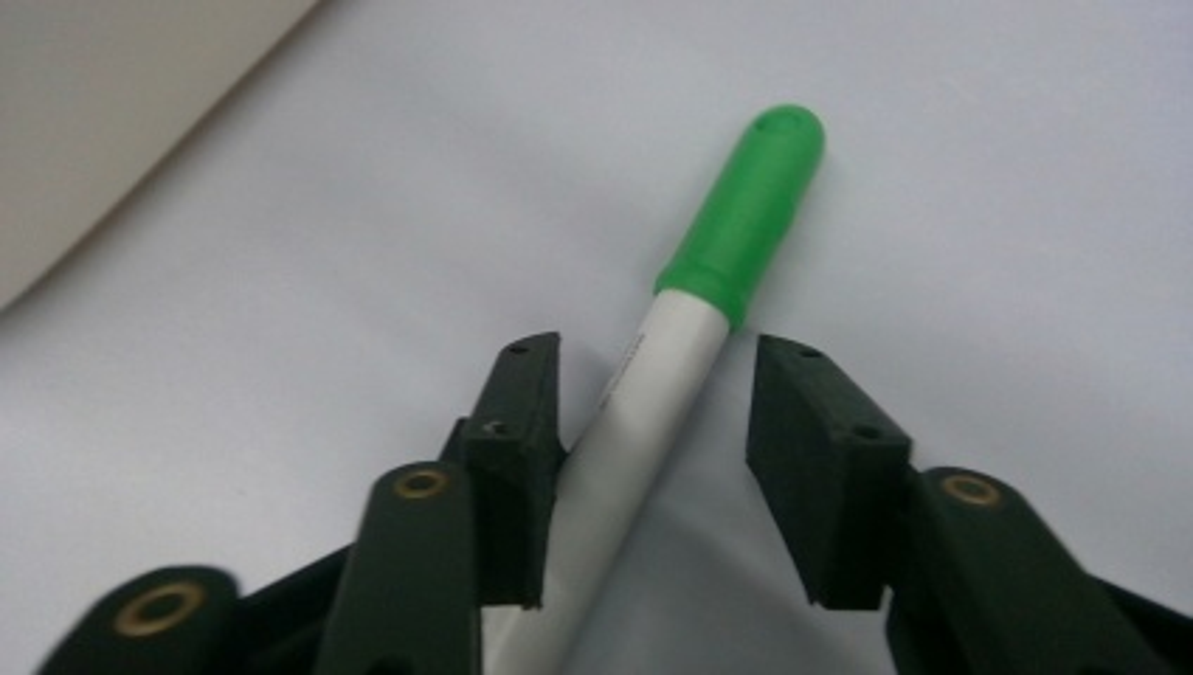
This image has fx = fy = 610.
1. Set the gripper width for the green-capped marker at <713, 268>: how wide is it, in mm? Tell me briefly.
Something like 15 mm.
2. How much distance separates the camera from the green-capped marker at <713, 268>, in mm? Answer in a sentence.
It's 110 mm away.
